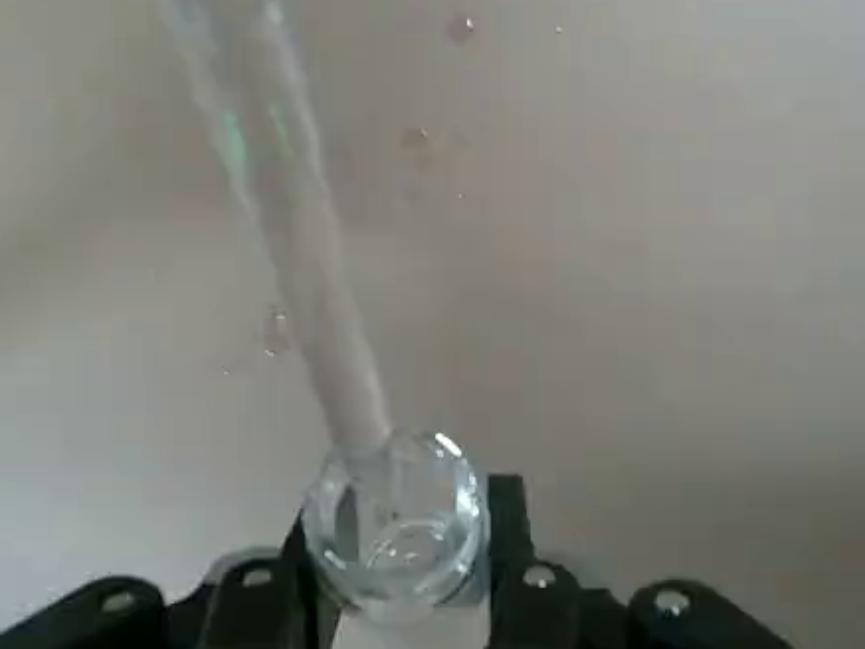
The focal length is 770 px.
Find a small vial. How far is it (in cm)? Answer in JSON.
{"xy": [394, 517], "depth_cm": 13.2}
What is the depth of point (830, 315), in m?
0.31
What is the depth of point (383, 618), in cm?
12.3
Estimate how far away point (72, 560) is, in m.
0.35
